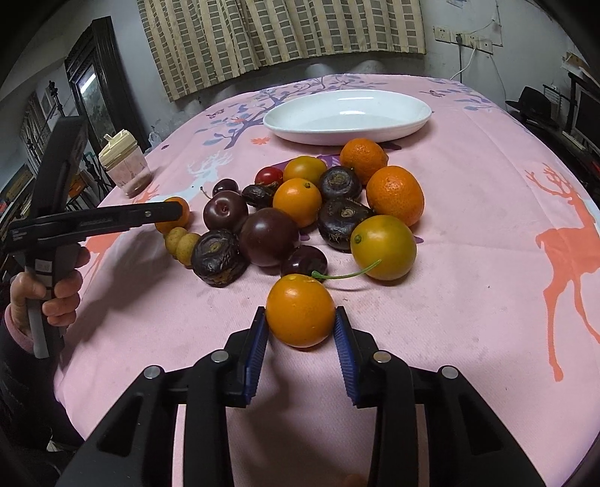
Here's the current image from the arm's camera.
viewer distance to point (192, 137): 0.458 m.
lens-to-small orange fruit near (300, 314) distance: 0.101 m.
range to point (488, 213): 0.147 m.
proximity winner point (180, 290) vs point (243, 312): Point (243, 312).
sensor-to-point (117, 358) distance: 0.132 m.
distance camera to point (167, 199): 0.208 m.
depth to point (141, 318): 0.157 m.
